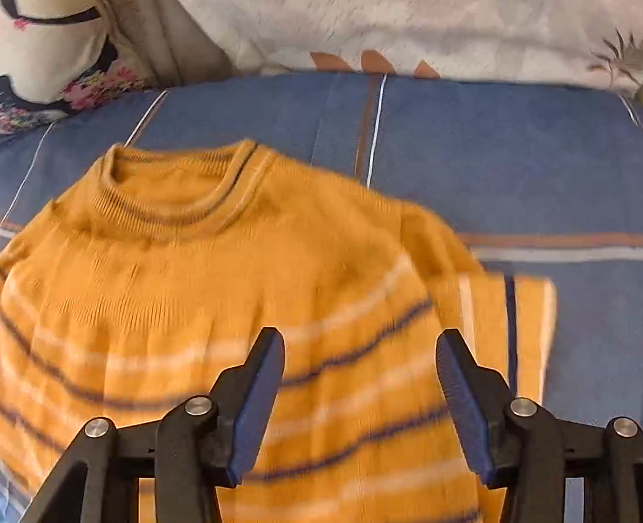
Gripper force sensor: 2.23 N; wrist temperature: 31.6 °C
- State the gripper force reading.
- 2.23 N
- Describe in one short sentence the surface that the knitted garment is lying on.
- It is lying on a blue bedcover with white and brown lines.
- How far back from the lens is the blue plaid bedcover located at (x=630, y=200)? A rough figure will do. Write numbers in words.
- eighteen centimetres
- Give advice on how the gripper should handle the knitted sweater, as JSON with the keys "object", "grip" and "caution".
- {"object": "knitted sweater", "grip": "gently pinch a fold of the fabric", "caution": "avoid snagging or stretching the knit"}
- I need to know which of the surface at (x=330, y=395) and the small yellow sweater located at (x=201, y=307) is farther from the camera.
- the small yellow sweater located at (x=201, y=307)
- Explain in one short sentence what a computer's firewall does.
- A firewall filters network traffic to block unwanted connections.
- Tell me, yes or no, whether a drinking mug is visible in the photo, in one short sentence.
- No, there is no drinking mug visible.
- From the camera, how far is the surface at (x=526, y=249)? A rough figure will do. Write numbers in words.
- nineteen centimetres
